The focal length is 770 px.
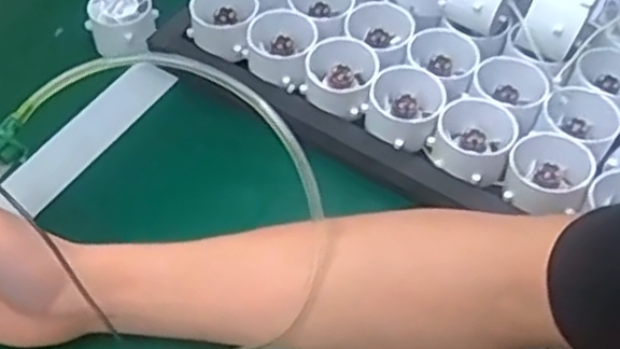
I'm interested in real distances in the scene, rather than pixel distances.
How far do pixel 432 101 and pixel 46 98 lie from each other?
260mm

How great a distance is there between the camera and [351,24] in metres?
0.581

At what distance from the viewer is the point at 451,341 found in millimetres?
425

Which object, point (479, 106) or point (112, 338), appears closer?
point (112, 338)

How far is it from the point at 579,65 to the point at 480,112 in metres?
0.083

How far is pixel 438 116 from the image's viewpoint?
511 millimetres

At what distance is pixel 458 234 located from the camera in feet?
1.374

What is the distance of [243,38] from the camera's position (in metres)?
0.556

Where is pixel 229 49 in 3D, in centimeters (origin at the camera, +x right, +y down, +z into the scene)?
(-5.9, -9.1, 56.5)

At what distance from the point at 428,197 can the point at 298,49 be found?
147 mm

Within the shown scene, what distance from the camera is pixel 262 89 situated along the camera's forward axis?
562 millimetres

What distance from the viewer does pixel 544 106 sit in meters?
0.519

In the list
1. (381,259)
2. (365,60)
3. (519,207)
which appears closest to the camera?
(381,259)

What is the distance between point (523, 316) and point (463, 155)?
0.121 metres

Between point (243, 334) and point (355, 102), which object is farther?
point (355, 102)

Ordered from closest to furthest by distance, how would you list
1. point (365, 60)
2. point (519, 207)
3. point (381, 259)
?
point (381, 259) < point (519, 207) < point (365, 60)

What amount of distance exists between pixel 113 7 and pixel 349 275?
315mm

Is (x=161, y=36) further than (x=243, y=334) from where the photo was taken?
Yes

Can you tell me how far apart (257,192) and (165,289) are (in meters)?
0.113

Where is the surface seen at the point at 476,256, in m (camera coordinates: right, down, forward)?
(0.086, 0.044, 0.412)

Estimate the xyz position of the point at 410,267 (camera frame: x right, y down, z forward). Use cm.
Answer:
(5.3, 5.0, 41.6)

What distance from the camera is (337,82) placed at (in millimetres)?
538

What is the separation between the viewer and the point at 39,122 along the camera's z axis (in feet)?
1.343
